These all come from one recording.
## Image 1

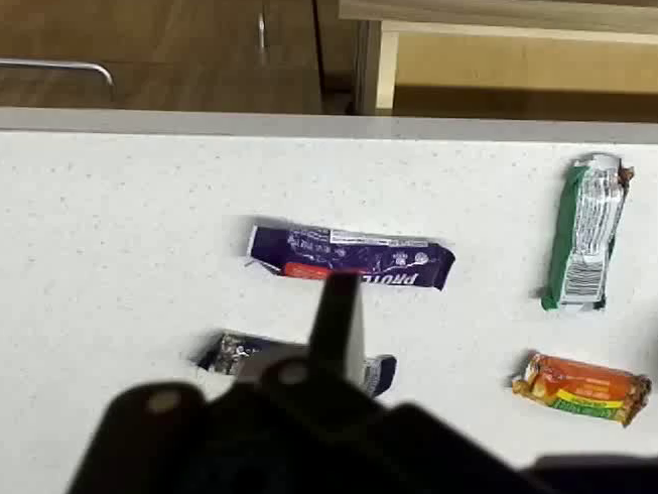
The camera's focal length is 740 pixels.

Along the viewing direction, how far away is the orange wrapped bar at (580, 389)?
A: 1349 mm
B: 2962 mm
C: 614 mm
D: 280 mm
C

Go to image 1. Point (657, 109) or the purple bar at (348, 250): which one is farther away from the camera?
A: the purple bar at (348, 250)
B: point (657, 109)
B

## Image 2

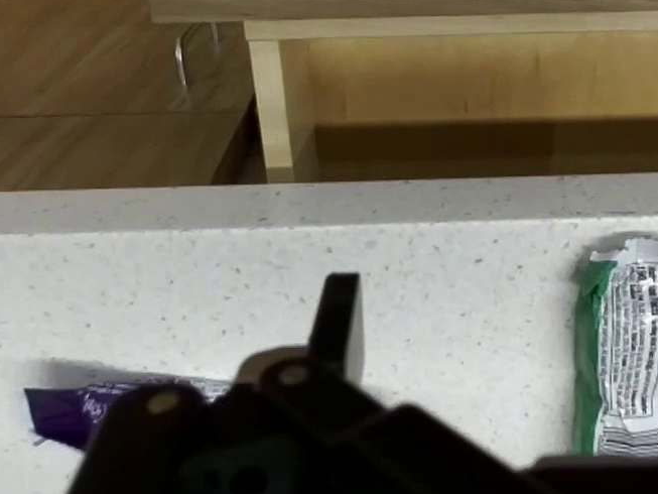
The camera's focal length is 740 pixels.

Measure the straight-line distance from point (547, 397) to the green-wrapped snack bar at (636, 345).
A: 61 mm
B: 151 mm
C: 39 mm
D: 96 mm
A

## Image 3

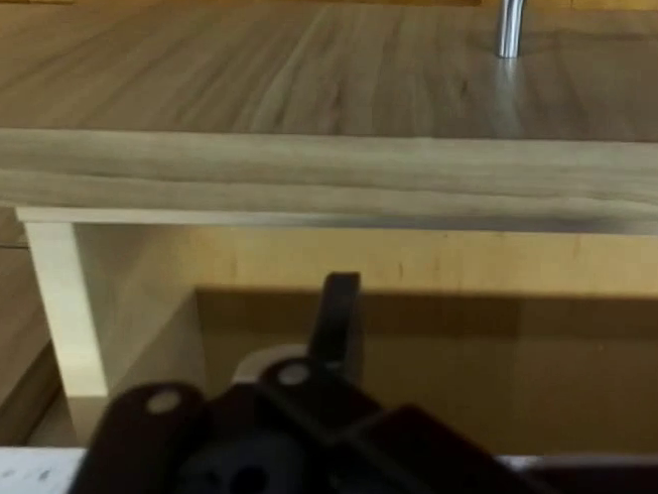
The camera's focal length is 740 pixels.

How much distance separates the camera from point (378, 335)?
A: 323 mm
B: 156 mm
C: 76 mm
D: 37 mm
A

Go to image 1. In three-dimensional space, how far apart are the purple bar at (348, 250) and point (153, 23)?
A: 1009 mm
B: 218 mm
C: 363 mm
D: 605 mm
C

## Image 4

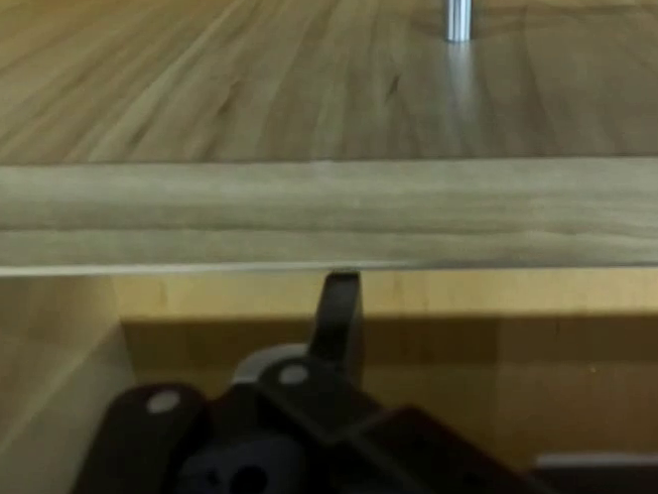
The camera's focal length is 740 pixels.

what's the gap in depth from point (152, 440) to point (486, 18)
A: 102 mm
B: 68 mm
A

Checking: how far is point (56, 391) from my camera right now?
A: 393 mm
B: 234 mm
B

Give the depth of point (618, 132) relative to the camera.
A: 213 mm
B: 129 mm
B

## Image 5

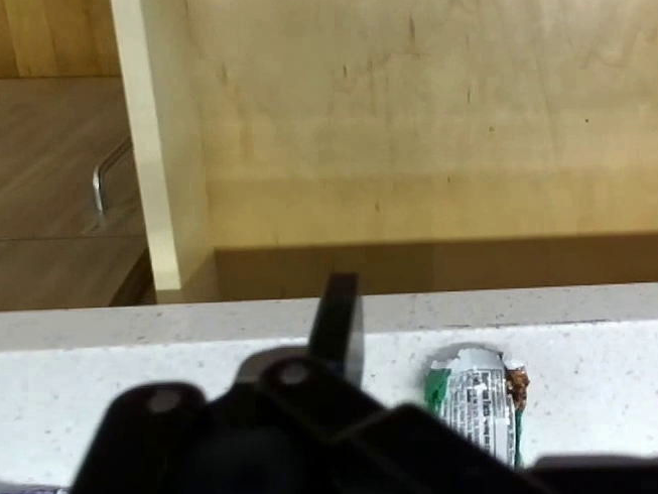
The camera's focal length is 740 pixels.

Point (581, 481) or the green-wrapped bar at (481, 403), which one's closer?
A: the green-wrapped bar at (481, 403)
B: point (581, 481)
B

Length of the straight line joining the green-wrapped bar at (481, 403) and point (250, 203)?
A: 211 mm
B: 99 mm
A

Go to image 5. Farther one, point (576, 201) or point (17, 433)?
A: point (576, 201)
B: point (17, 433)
A

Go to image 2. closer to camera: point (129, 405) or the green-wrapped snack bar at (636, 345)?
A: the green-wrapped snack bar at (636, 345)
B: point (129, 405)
B

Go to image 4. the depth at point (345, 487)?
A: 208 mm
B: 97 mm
B

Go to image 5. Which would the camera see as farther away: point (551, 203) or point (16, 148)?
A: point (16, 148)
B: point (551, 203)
A

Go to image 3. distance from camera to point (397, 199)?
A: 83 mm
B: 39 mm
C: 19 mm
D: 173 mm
D

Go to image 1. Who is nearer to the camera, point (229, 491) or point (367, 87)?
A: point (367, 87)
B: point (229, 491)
B

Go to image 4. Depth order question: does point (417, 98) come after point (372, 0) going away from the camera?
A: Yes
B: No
B

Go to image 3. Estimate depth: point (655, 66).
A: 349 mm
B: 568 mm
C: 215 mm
C

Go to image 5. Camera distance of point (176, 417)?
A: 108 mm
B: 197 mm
A

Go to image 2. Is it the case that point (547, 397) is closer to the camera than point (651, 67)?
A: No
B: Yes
B

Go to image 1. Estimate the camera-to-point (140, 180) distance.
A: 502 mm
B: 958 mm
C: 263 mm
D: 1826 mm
A

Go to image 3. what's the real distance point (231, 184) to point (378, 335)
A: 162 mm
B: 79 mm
A

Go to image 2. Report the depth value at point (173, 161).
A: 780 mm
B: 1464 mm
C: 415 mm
C

